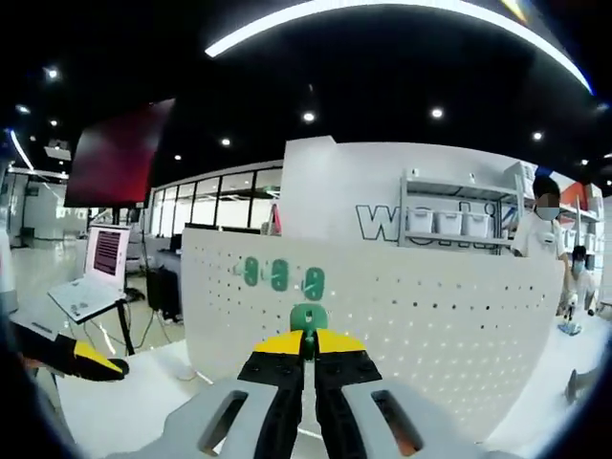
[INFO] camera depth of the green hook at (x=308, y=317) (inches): 5.0
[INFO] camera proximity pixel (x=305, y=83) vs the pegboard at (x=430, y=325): pegboard at (x=430, y=325)
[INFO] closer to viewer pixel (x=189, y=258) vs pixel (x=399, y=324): pixel (x=399, y=324)
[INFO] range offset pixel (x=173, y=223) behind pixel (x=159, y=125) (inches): 168.6
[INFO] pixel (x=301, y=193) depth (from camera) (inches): 107.8
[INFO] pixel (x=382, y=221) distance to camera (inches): 98.1
